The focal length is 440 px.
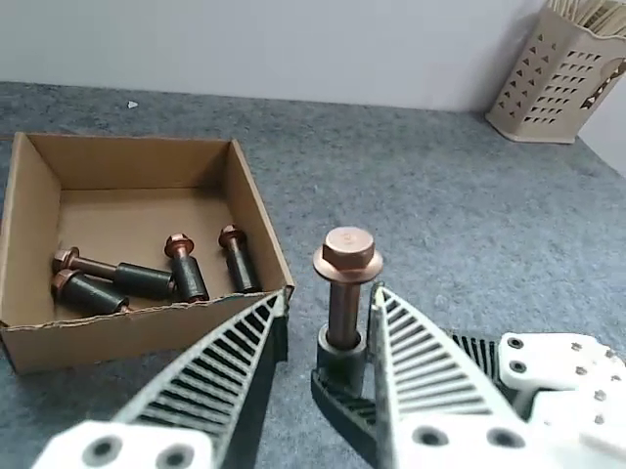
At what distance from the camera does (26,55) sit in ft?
1.310

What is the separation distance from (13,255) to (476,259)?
360 mm

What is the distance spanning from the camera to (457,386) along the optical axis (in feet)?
0.302

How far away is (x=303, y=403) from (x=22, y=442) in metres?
0.147

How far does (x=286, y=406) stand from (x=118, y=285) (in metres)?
0.129

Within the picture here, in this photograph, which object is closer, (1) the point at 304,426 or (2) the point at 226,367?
(2) the point at 226,367

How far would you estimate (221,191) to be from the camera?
380 millimetres

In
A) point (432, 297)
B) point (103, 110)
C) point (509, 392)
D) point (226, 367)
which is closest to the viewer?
point (226, 367)

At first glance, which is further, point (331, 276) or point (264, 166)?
point (264, 166)

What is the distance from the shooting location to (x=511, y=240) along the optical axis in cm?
45.2

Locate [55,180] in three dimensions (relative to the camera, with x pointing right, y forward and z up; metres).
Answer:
(-0.187, 0.322, 0.039)

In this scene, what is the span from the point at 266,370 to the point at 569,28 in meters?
0.590

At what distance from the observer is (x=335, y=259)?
11.7cm

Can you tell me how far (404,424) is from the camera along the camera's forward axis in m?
0.081

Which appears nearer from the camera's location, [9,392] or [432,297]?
[9,392]

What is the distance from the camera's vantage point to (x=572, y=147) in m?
0.672

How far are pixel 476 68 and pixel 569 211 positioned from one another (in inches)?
8.71

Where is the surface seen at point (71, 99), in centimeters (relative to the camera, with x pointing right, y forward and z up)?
(-22.7, 41.7, 12.7)

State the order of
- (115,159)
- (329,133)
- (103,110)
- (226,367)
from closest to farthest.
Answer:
1. (226,367)
2. (115,159)
3. (103,110)
4. (329,133)

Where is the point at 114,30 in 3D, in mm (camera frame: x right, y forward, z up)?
(-183, 410, 188)

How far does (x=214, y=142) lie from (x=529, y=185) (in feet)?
1.299

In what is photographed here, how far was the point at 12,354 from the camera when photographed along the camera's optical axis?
0.220m

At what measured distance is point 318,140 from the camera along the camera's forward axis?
487 millimetres
